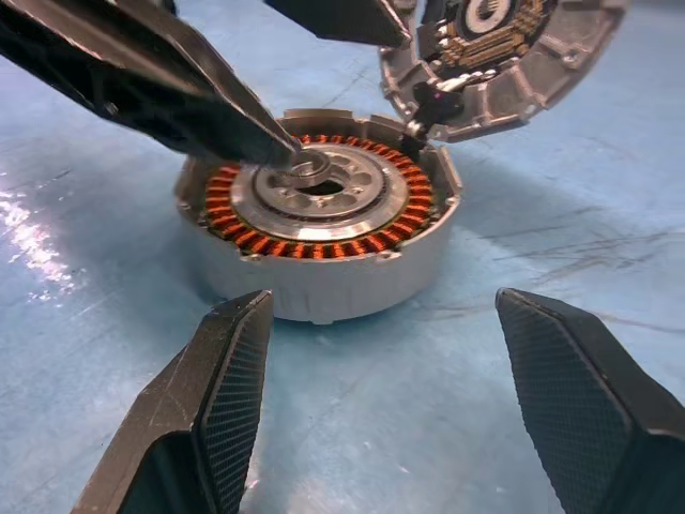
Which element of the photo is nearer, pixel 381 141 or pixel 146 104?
pixel 146 104

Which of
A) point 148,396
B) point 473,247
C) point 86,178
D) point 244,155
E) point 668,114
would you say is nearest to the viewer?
point 148,396

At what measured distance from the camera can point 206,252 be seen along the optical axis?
125 millimetres

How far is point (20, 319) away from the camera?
14.1cm

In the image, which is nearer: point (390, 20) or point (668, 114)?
point (390, 20)

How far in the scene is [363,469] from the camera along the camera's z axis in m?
0.108

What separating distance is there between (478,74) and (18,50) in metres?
0.134

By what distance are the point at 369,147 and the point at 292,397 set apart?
0.099 metres

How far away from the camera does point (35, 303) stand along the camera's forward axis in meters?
0.146

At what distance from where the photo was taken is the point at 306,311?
124 millimetres

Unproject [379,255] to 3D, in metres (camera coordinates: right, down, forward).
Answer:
(0.010, -0.001, 0.115)

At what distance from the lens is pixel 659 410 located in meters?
0.060

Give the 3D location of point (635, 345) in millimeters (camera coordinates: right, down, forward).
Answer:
(92, 27, 132)

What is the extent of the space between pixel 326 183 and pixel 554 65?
0.262 ft

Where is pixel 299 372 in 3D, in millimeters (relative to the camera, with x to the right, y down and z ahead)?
(-13, 34, 127)

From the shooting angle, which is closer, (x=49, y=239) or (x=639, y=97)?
(x=49, y=239)

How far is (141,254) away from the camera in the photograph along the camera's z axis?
0.163m

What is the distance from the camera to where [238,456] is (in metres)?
0.075

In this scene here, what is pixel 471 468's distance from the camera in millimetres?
108

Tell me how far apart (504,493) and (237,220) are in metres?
0.105

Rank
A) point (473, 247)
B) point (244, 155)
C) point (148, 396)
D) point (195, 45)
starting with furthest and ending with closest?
1. point (473, 247)
2. point (244, 155)
3. point (195, 45)
4. point (148, 396)

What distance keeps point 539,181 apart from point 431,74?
0.075 meters

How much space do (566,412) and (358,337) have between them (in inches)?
2.78
